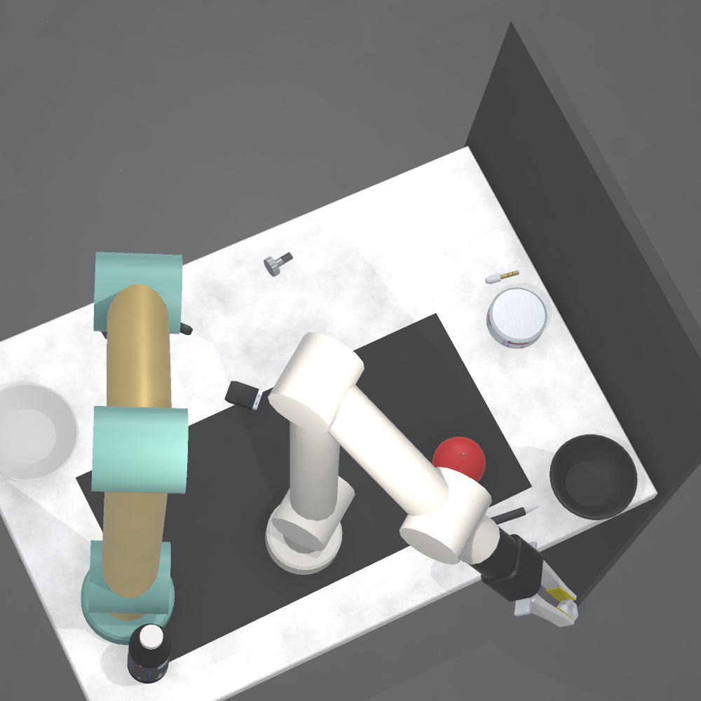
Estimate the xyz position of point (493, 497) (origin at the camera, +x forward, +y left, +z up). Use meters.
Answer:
(3.356, -0.202, -0.208)

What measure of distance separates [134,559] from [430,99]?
164.4 centimetres

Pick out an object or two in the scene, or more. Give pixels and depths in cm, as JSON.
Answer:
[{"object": "bowl", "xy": [593, 477], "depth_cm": 337.9}, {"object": "can", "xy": [516, 317], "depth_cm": 341.4}]

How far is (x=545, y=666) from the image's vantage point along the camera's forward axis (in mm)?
4014

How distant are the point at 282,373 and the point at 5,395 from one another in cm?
71.2

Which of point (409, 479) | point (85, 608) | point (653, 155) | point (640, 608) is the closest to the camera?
point (409, 479)

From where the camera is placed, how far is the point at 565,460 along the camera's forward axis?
3.371m

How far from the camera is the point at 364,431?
2736 millimetres

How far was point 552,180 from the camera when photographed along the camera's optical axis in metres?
3.283

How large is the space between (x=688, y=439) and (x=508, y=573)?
1.458ft

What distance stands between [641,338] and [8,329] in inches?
52.63

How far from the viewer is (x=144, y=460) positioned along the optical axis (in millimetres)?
2616

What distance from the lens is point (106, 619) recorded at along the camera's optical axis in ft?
10.503

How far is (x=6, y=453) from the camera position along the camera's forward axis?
3.296 metres

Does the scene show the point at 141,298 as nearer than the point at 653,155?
Yes

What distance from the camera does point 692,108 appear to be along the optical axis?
4.401m

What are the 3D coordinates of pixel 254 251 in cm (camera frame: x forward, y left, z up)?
(344.3, 14.0, 14.4)

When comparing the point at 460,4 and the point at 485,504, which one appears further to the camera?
the point at 460,4
